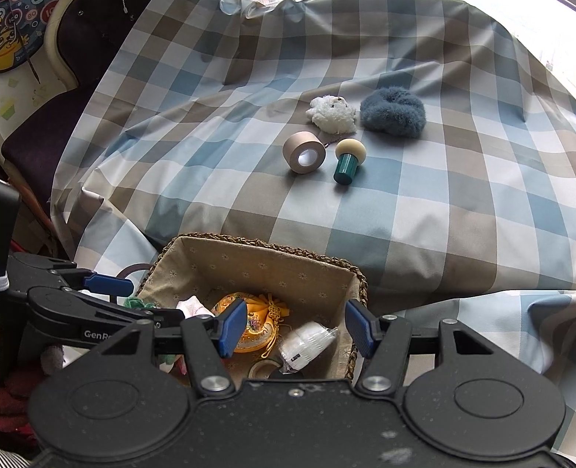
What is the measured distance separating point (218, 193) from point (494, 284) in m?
0.341

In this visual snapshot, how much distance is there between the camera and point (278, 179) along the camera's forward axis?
0.337 meters

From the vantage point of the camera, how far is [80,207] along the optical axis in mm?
359

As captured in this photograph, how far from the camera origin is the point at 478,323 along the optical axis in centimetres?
18.1

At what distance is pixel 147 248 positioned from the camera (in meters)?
0.345

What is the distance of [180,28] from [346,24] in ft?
1.328

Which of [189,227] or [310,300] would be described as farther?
[189,227]

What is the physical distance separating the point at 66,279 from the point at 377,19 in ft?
2.190

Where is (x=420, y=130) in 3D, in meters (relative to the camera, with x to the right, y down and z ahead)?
(0.187, -0.147, 0.338)

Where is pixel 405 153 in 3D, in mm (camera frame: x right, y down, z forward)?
(156, -108, 333)

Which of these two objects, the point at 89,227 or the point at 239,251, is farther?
the point at 89,227

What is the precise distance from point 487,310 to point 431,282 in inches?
2.76

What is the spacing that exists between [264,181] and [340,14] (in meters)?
0.457

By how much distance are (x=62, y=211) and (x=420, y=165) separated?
0.628m

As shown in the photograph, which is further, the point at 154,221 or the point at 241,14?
the point at 241,14

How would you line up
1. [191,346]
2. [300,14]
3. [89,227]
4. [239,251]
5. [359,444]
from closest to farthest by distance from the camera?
[359,444], [191,346], [239,251], [89,227], [300,14]

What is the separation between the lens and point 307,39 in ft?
1.662

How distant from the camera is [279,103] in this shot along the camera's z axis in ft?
1.455

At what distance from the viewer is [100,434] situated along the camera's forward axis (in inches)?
1.39

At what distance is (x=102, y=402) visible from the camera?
4.5 cm

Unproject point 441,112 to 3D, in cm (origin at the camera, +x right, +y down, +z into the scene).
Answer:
(26.4, -21.3, 38.9)

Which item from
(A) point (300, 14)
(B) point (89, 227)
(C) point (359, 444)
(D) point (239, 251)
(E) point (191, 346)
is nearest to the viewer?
(C) point (359, 444)

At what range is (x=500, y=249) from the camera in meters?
0.230
